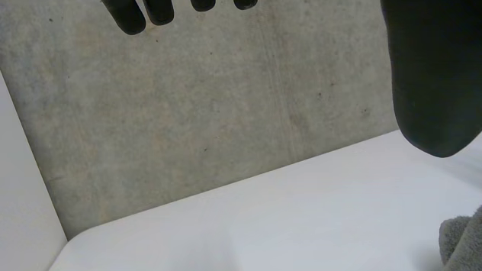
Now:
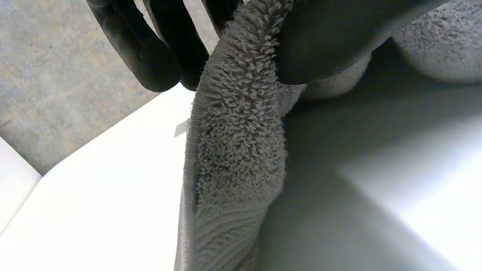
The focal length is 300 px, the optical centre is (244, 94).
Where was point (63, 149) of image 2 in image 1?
[96, 217]
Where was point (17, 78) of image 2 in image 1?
[84, 141]
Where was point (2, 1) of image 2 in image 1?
[100, 73]
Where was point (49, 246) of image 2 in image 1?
out of view
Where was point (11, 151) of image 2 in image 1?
[51, 208]
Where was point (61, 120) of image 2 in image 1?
[105, 189]
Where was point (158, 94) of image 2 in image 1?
[202, 191]
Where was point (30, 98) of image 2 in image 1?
[86, 161]
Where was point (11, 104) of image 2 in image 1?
[68, 163]
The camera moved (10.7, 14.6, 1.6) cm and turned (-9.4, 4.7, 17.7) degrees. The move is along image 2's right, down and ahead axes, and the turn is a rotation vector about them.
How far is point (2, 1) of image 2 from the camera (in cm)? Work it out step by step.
In image 1: (100, 73)
Lens distortion: small
Corrected for the turn = (100, 73) rotated by (9.4, -4.7, -17.7) degrees = (59, 73)
Disparity in y = 73 - 1 = 72 px
Pixels from centre = 73 - 94 = -21 px
Depth = (focal length * move down - pixels from centre * move ahead) / disparity = (300 * 14.6 - (-21) * 1.6) / 72 = (4380 - (-33.6)) / 72 = 4413.6 / 72 = 61.3 cm
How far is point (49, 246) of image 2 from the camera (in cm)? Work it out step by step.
In image 1: out of view, so can't triangulate
Depth: about 35.2 cm
